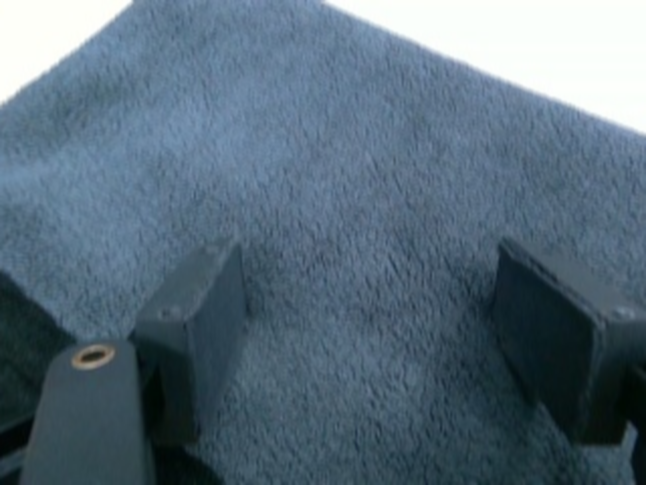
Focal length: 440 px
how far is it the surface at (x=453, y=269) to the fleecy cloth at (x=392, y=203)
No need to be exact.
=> Around 2 centimetres, point to point.
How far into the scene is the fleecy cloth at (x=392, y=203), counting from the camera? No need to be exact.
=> The depth is 10 centimetres.
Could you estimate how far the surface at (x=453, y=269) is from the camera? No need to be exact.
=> 10 centimetres from the camera.
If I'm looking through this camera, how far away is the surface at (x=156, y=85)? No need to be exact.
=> That's 13 centimetres.
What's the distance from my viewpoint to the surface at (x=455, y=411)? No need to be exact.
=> It's roughly 8 centimetres from the lens.
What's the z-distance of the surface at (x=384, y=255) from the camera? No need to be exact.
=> Estimated at 10 centimetres.
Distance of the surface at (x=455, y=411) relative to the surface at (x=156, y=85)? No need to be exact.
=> Roughly 12 centimetres.
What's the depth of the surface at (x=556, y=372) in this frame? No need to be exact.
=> It's roughly 7 centimetres from the lens.
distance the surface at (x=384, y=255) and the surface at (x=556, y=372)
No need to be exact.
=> That's roughly 4 centimetres.
